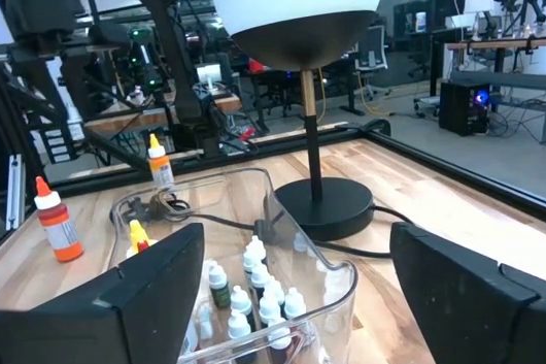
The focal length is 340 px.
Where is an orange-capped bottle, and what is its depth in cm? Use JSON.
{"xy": [54, 212], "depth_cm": 43.7}
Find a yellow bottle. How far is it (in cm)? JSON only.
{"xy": [159, 160], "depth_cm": 59.4}
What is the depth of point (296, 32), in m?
0.34
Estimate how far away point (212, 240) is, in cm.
45.5
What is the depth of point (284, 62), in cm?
38.1
